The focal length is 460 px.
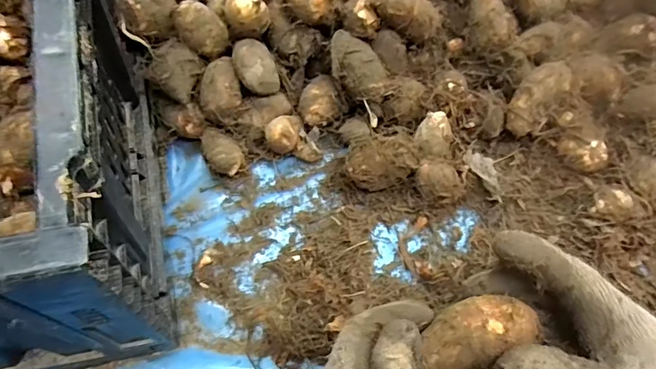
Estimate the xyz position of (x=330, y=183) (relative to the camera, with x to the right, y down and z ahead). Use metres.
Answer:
(0.003, 0.000, 0.400)

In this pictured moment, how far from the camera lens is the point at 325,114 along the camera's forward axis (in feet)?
1.33

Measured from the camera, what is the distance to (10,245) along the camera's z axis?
148 mm

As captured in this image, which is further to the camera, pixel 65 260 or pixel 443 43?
pixel 443 43

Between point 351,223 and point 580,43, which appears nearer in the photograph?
point 351,223

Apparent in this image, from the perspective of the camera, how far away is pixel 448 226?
0.40m

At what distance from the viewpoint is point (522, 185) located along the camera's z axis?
0.40m

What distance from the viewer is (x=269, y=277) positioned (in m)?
0.37

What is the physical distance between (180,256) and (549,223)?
308 millimetres

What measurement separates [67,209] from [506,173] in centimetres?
34.7

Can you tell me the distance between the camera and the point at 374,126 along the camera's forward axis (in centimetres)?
40.4

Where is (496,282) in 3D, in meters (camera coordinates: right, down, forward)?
(0.100, 0.059, 0.271)

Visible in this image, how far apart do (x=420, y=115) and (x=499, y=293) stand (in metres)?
0.19

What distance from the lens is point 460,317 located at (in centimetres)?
25.0

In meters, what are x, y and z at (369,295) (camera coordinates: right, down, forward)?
(0.032, 0.086, 0.348)

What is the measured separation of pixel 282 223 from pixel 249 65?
0.431ft

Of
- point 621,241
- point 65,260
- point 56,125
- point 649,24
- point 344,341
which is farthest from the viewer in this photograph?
point 649,24

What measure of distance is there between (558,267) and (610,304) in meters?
0.03

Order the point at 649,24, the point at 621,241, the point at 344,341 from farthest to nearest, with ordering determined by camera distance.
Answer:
the point at 649,24, the point at 621,241, the point at 344,341

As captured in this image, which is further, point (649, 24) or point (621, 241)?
point (649, 24)

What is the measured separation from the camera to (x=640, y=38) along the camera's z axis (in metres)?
0.42

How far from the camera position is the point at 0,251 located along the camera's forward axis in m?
0.15

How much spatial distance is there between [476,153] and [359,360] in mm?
231
